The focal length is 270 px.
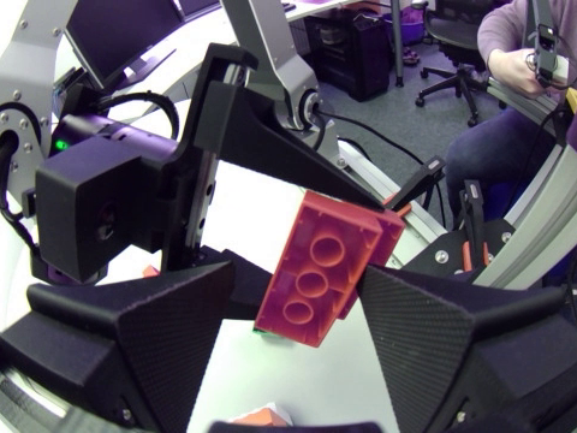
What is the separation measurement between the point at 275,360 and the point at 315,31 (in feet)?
6.313

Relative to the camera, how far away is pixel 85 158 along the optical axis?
0.273 feet

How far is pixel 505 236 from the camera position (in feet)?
0.757

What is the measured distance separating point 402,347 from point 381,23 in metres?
1.683

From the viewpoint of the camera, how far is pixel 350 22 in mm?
1223

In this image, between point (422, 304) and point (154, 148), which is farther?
point (154, 148)

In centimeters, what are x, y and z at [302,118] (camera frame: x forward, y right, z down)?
(30.4, 1.6, -11.4)

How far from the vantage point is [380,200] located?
0.316 m

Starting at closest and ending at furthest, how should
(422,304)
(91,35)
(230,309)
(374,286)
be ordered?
(422,304) < (374,286) < (230,309) < (91,35)

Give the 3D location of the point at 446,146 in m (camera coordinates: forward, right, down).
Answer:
(1.285, 0.870, -0.372)

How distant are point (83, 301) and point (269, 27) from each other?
0.874 feet

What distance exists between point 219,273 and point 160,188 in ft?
0.149

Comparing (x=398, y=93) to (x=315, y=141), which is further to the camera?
(x=398, y=93)

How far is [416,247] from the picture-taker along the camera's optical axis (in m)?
0.268

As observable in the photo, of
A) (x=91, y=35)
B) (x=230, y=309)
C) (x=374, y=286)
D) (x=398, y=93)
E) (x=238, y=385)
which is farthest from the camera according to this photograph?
(x=398, y=93)

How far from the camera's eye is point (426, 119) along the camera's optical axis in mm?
1430

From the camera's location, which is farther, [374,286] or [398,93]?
[398,93]

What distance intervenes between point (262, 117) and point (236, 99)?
0.021 m

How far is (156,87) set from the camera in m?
0.867

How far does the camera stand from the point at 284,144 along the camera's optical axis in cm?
10.3

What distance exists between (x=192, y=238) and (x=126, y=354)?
0.097m

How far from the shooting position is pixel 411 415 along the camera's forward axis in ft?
0.217

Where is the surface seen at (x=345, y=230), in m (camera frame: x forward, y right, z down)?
(0.098, 0.021, 0.005)
